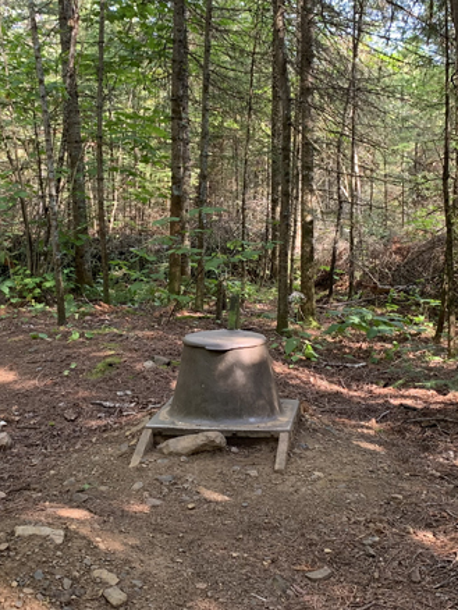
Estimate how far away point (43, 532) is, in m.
3.46
